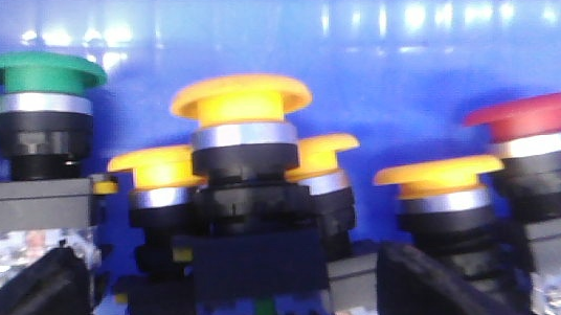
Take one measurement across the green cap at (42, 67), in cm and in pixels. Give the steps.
Actual size ≈ 1.2 cm
Edge pixels: (41, 91), (43, 51)
Size in pixels = √((43 - 41)² + (91 - 51)²) = 40 px
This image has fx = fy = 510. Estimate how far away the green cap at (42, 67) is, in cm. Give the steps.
Distance = focal length × actual size / size in pixels = 510 × 1.2 / 40 = 15.3 cm
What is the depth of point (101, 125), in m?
0.185
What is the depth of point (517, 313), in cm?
7.8
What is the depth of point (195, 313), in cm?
12.7
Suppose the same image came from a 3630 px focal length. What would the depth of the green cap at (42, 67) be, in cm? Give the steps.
Distance = focal length × actual size / size in pixels = 3630 × 1.2 / 40 = 108.9 cm
